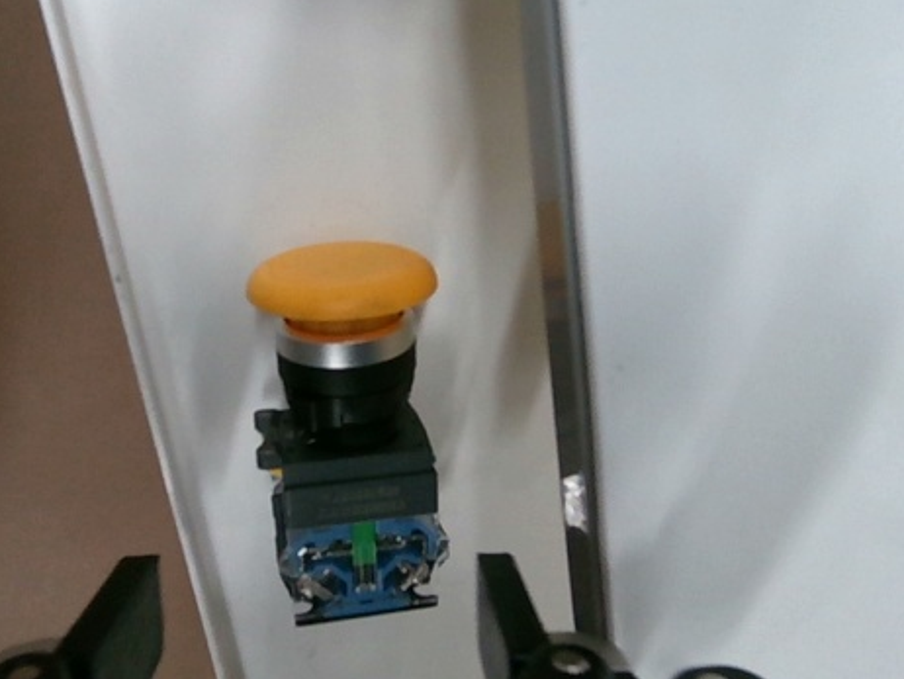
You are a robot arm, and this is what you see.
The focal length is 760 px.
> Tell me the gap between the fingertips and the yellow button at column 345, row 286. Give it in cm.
Looks like 7.0 cm.
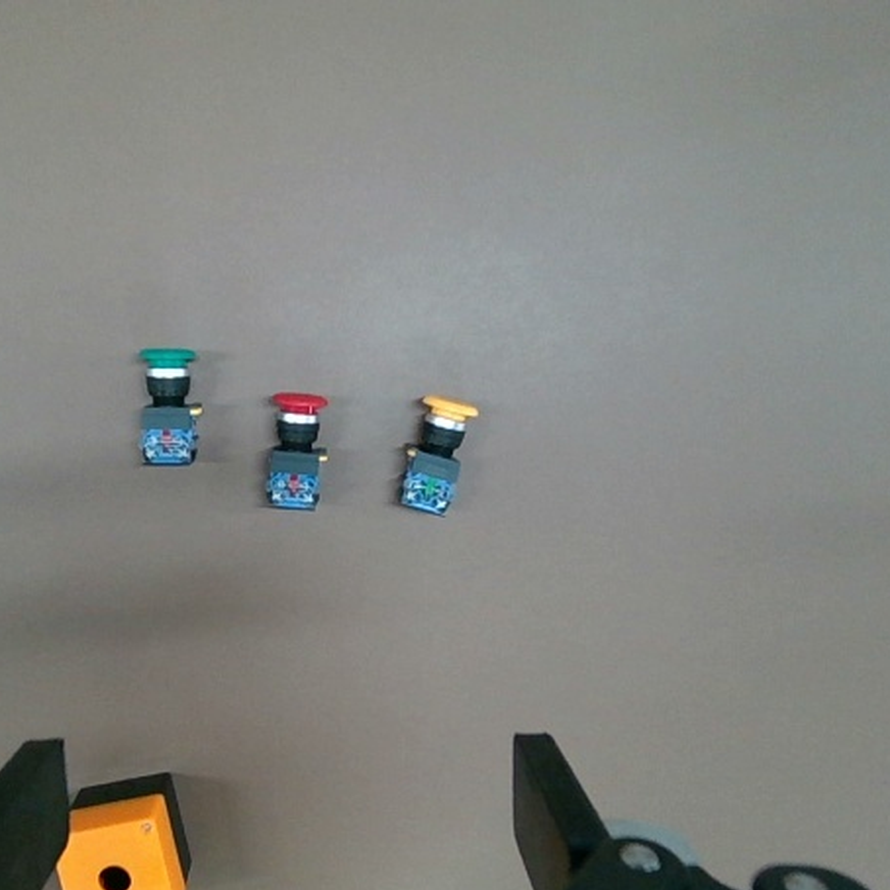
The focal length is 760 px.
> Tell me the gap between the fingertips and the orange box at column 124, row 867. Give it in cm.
Looks like 42.5 cm.
